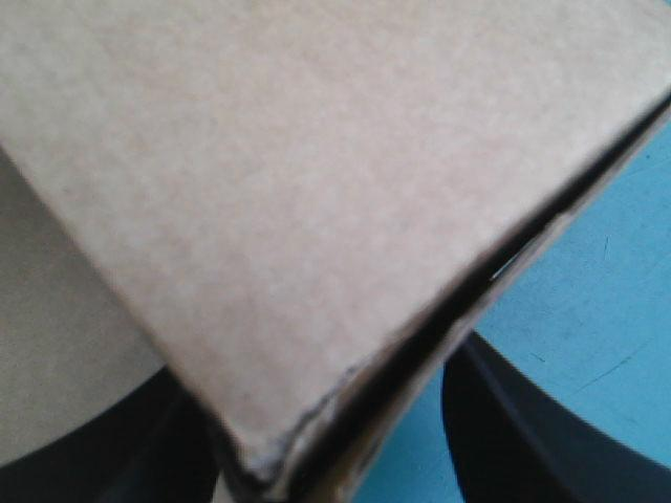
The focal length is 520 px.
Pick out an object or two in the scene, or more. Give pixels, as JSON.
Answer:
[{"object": "box", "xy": [451, 189]}]

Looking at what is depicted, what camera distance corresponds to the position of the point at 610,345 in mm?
244

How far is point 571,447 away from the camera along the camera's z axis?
0.241 feet

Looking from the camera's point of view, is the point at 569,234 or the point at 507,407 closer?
the point at 507,407

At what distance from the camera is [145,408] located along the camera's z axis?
8.2cm

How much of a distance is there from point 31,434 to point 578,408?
0.254 metres

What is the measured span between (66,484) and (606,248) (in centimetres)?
25.8

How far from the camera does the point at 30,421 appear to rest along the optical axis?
9.74 inches

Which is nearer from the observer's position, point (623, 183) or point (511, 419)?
point (511, 419)

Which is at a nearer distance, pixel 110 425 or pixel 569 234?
pixel 110 425

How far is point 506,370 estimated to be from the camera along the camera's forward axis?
3.90 inches

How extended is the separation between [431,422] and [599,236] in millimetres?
124

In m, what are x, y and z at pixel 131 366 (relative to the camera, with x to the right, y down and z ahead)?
(-0.098, 0.067, 0.253)

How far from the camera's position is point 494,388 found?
9.1 cm

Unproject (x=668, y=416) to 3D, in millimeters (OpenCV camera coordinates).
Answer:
(150, 85, 234)

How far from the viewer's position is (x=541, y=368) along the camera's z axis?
0.797 feet

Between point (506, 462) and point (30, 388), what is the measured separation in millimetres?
245

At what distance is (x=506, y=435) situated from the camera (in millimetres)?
83
